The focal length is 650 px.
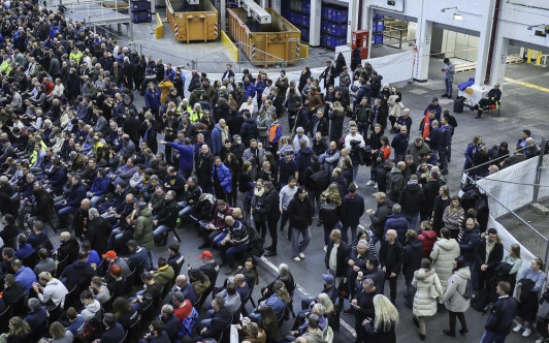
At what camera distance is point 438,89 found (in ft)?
72.0

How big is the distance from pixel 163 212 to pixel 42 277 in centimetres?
279

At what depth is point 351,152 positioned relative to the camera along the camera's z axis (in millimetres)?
13517

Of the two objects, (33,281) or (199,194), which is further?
(199,194)

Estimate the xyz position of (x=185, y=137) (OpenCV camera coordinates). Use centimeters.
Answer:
(-183, -70, 1342)

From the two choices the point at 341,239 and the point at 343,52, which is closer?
the point at 341,239

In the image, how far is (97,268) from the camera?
9815 millimetres

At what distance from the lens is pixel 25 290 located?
9195 millimetres

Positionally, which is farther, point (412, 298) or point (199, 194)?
point (199, 194)

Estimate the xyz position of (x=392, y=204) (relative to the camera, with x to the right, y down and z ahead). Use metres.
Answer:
(2.07, 0.56, 11.28)

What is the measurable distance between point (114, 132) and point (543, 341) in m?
10.2

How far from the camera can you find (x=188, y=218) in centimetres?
1229

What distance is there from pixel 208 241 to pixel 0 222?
432 centimetres

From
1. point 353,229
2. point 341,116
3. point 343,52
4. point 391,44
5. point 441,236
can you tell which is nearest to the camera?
point 441,236

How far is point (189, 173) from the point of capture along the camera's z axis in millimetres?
13264

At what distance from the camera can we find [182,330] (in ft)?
27.8

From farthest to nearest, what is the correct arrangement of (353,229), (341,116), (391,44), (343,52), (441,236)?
(391,44) > (343,52) > (341,116) > (353,229) > (441,236)

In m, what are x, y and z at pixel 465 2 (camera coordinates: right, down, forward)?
(6.12, -5.39, 20.17)

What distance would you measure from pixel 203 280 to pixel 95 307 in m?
1.46

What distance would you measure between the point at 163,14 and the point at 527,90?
17458 mm

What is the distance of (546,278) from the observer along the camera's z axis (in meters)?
9.11

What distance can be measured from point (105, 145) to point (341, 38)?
15134 millimetres

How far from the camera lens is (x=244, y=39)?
81.8ft
